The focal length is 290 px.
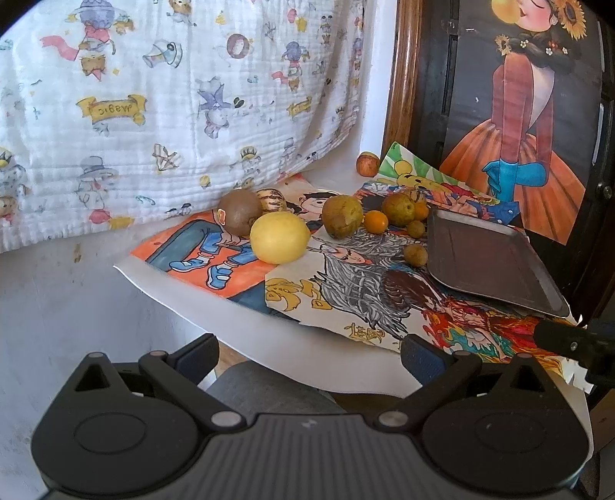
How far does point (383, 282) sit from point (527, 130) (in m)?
0.932

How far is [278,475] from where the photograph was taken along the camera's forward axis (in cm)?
4.2

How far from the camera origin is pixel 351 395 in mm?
178

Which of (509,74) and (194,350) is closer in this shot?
(194,350)

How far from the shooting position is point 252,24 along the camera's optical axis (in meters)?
0.255

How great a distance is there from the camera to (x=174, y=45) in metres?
0.199

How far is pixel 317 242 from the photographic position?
0.346 m

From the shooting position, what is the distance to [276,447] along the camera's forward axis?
50 millimetres

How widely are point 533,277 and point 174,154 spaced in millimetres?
501

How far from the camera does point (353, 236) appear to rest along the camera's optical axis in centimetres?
38.0

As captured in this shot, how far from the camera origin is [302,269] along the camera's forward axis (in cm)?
29.0

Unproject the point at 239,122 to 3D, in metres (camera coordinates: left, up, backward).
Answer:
(0.089, 0.183, -0.323)

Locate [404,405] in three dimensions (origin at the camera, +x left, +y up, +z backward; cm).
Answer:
(-2.4, -3.5, -6.3)

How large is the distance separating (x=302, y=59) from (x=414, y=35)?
0.493 meters

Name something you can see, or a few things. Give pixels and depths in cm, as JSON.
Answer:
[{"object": "printed cloth", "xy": [162, 108], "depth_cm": 22.6}, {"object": "big yellow fruit", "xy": [280, 237], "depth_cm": 27.5}, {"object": "empty dark metal tray", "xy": [488, 262], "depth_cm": 36.3}, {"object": "striped fruit", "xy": [271, 199], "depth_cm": 35.9}, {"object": "brown kiwi", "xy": [241, 216], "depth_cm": 32.2}, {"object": "reddish fruit", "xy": [367, 164], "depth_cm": 70.3}]

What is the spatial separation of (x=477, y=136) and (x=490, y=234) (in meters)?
0.580

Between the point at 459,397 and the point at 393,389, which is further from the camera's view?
the point at 393,389

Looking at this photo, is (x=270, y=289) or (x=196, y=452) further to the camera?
(x=270, y=289)
